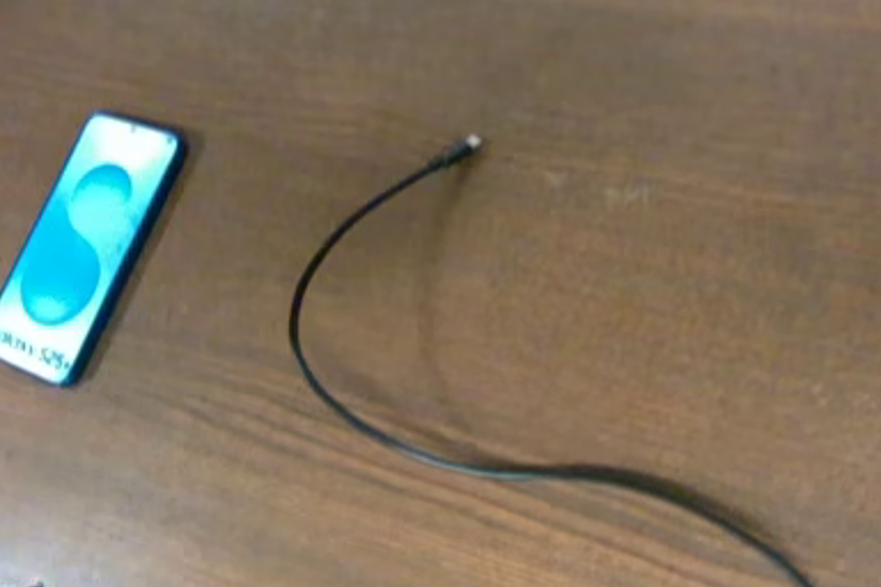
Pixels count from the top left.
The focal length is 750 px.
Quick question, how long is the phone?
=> 6.2 in
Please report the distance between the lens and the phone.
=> 17.1 in
